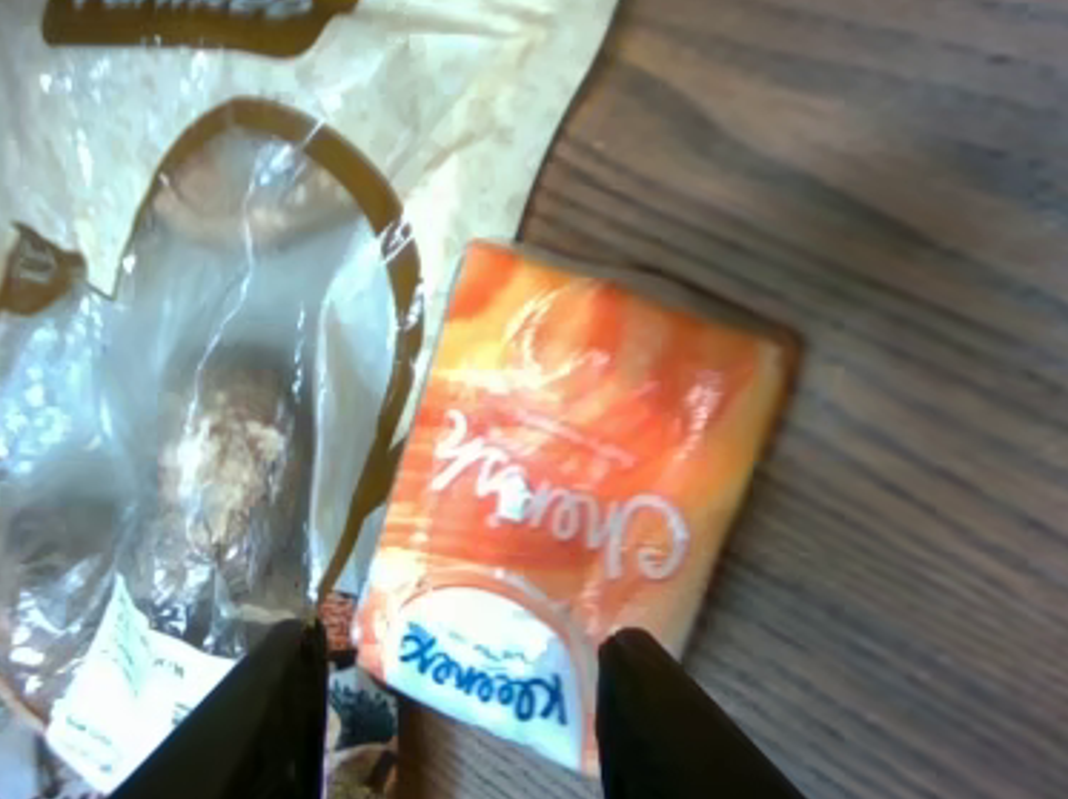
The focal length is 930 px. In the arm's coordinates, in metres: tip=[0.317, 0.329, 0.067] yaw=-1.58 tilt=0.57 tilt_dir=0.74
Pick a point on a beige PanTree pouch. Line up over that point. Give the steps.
Beige PanTree pouch: at (296, 1)
Where the gripper would land: (600, 556)
Gap right in the picture ≈ -0.057 m
Gap up in the picture ≈ 0.091 m
Picture right, in the arm's axes = (cos(yaw), sin(yaw)) = (cos(-1.58), sin(-1.58)) = (-0.009, -1.000)
Picture up, in the arm's axes = (-sin(yaw), cos(yaw)) = (1.000, -0.009)
Move = gap right × picture right + gap up × picture up = -0.057 × (-0.009, -1.000) + 0.091 × (1.000, -0.009) = (0.092, 0.056) m
New position = tip + move = (0.317, 0.329) + (0.092, 0.056) = (0.409, 0.385) m
Distance to move = √(0.092² + 0.056²) = 0.108 m
Already lined up (within 0.02 m)? 0.108 ≥ 0.02, so no
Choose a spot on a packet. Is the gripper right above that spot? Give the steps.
Packet: at (602, 396)
Where the gripper would land: (600, 556)
Gap right in the picture ≈ -0.001 m
Gap up in the picture ≈ 0.024 m
Picture right, in the arm's axes = (cos(yaw), sin(yaw)) = (cos(-1.58), sin(-1.58)) = (-0.009, -1.000)
Picture up, in the arm's axes = (-sin(yaw), cos(yaw)) = (1.000, -0.009)
Move = gap right × picture right + gap up × picture up = -0.001 × (-0.009, -1.000) + 0.024 × (1.000, -0.009) = (0.024, 0.001) m
New position = tip + move = (0.317, 0.329) + (0.024, 0.001) = (0.341, 0.330) m
Distance to move = √(0.024² + 0.001²) = 0.024 m
Lined up (within 0.02 m)? 0.024 ≥ 0.02, so no
